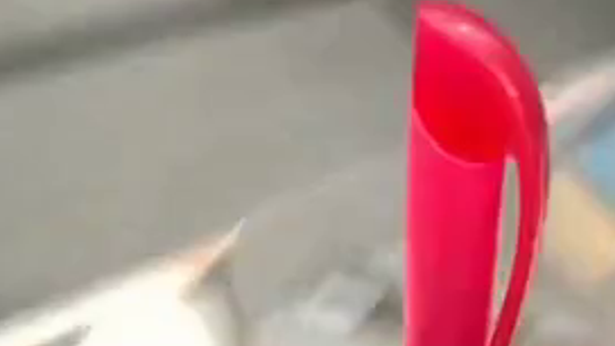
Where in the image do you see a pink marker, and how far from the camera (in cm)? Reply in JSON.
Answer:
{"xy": [457, 195], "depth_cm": 7.6}

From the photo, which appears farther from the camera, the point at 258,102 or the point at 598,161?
the point at 258,102

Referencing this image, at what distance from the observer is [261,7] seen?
6.053 ft

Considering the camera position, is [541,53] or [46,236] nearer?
[46,236]

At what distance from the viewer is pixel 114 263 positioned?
1318mm

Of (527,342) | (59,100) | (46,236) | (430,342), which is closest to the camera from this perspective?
(430,342)

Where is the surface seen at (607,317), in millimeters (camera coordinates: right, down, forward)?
(174, 83, 403)

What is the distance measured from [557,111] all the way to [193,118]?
47.00 inches

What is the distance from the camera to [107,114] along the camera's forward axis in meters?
1.529

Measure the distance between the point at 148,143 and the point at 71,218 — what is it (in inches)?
8.97

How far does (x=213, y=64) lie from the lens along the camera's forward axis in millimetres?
1688

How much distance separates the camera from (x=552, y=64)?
199.9 cm

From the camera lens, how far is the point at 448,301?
0.081 metres

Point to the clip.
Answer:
(532, 173)

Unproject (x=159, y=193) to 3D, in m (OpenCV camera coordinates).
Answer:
(-0.277, 0.042, 1.431)

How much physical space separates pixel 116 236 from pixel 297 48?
2.211ft

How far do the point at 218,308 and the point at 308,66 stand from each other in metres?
1.502

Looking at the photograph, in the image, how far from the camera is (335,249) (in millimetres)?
379

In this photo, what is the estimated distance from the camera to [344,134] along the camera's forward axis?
1643mm
